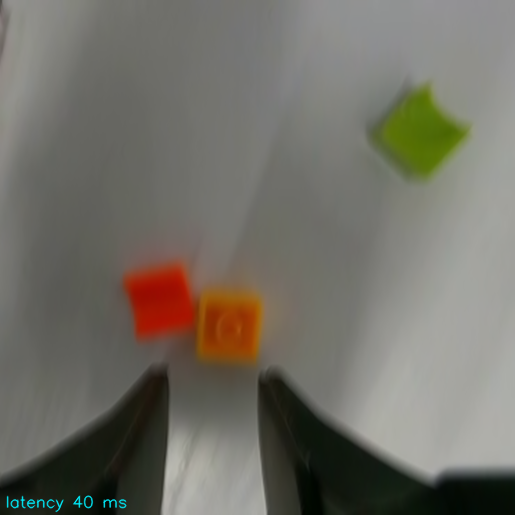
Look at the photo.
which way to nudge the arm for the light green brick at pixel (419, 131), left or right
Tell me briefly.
Right, I think.
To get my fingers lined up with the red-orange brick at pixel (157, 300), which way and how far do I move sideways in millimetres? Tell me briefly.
It's 14 millimetres left.
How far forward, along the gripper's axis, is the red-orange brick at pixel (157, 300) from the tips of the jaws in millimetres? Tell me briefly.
15 millimetres more.
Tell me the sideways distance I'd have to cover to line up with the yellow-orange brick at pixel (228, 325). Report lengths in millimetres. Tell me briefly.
4 millimetres right, approximately.
